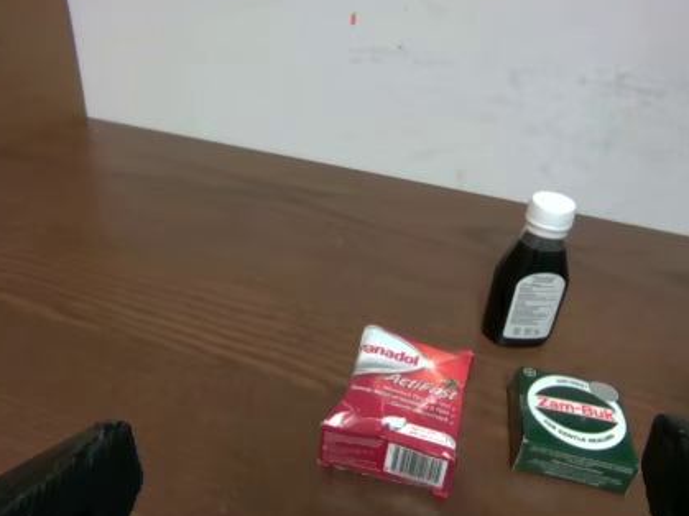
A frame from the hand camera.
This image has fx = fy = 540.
**Question:** Would someone who claims the white cap at (x=551, y=207) lies left of the image centre be mistaken? Format: JSON
**Answer:** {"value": "yes"}

**Question:** If you're looking at the white cap at (x=551, y=207) in the image and want to look at the red Panadol packet at (x=392, y=424) next, which way do you shift your gaze, right or left? Format: JSON
**Answer:** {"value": "left"}

**Question:** Which of the red Panadol packet at (x=392, y=424) or the white cap at (x=551, y=207) survives longer if the picture is cropped downward from its top? Format: JSON
**Answer:** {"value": "the red Panadol packet"}

